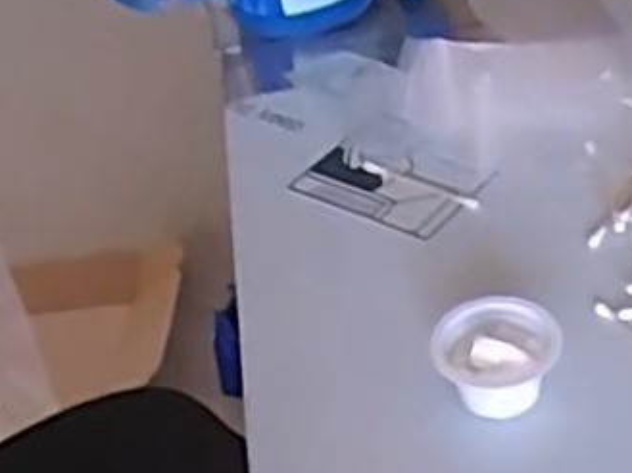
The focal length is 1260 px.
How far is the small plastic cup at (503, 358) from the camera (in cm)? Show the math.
Endpoints: (429, 349), (561, 349)
True span ≈ 5.7 cm
Span in the image = 561 - 429 = 132 px
Depth = focal length · true span / span in the image = 1260 · 5.7 / 132 = 54.4 cm
